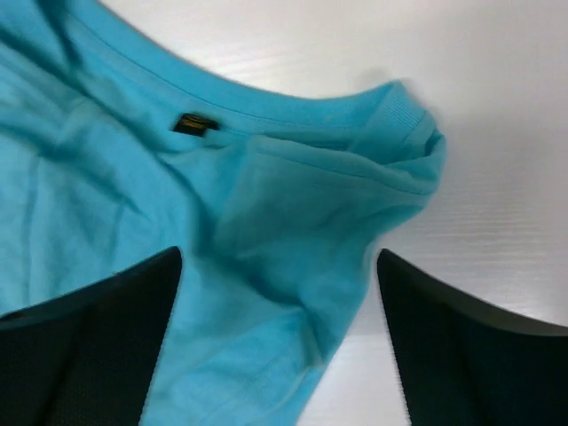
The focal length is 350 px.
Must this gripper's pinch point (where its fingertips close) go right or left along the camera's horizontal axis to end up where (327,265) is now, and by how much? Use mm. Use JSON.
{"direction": "right", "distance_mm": 23}

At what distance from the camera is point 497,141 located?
14.6cm

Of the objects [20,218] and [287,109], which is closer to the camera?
[287,109]

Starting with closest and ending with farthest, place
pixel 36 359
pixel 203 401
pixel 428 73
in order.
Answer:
pixel 36 359, pixel 428 73, pixel 203 401

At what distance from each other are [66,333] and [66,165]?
0.421 feet

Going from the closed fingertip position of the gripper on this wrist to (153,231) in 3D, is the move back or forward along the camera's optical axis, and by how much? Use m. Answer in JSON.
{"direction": "forward", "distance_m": 0.026}

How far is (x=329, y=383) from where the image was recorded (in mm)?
182

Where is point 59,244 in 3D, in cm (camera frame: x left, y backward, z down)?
(12.2, -18.1, 1.8)

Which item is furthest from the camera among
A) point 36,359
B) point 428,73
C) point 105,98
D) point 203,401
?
point 203,401

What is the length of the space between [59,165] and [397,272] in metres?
0.169

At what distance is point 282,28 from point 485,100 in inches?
3.57

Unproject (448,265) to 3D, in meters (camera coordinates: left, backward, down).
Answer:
(-0.072, -0.160, 0.025)

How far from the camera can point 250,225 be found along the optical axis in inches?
6.37

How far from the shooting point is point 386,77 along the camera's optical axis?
147 millimetres

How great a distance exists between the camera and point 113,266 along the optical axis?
0.184 m

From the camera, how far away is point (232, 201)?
0.164m

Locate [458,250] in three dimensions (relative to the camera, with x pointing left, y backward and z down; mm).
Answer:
(-76, -158, 18)

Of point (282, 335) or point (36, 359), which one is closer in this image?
point (36, 359)

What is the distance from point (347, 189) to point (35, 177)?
0.513 feet

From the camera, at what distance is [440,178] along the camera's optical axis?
6.00 inches

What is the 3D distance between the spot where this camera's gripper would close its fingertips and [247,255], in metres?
0.024

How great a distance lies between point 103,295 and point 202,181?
0.273ft

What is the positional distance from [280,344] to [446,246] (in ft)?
0.308

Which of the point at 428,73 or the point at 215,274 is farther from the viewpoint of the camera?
the point at 215,274

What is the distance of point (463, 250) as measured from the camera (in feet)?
0.516

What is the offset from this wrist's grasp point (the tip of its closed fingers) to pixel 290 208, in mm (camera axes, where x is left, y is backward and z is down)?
(-5, -8, -20)

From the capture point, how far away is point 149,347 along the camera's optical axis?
11.8cm
